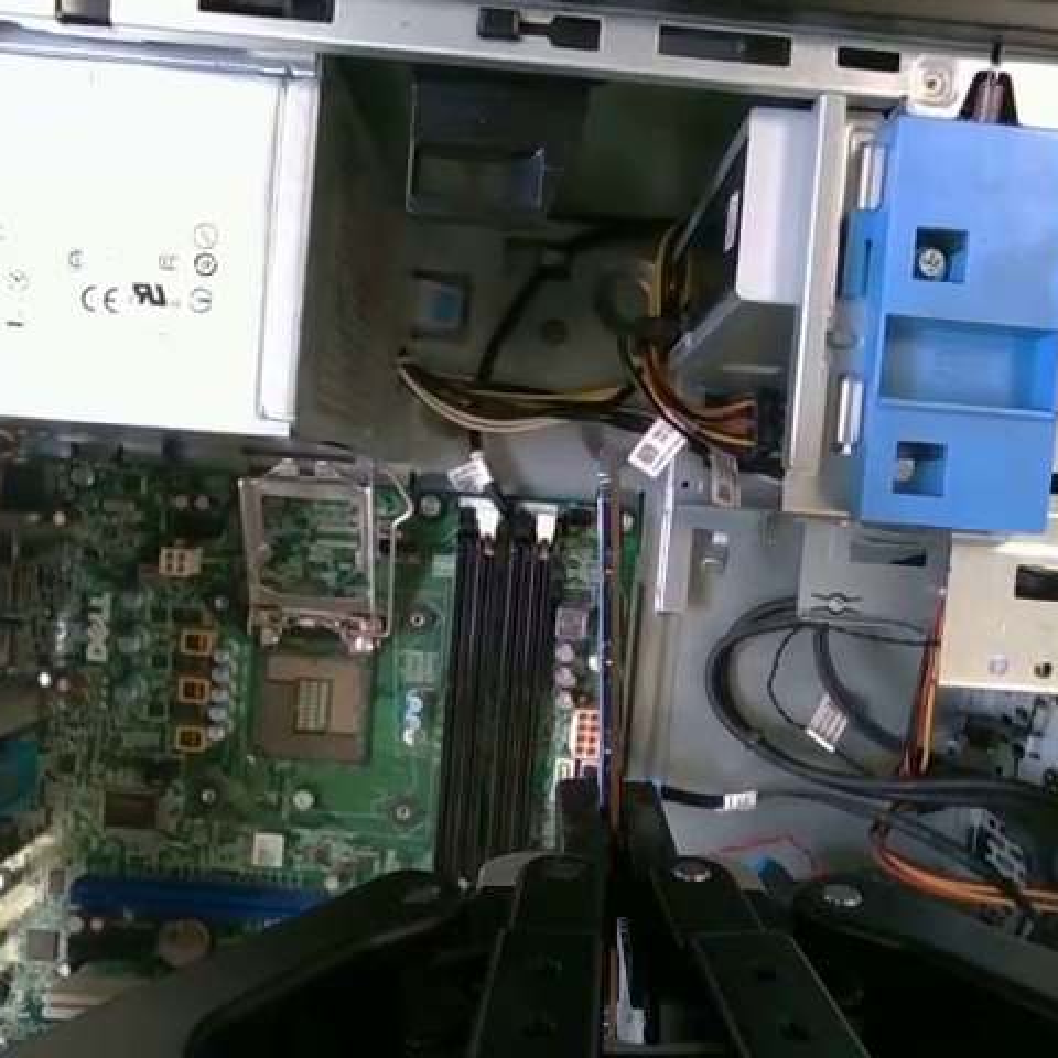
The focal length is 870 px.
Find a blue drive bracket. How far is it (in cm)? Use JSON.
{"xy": [955, 274], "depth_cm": 17.8}
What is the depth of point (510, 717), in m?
0.328
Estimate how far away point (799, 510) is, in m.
0.187
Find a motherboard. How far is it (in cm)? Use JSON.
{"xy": [241, 640], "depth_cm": 33.1}
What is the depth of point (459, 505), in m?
0.329
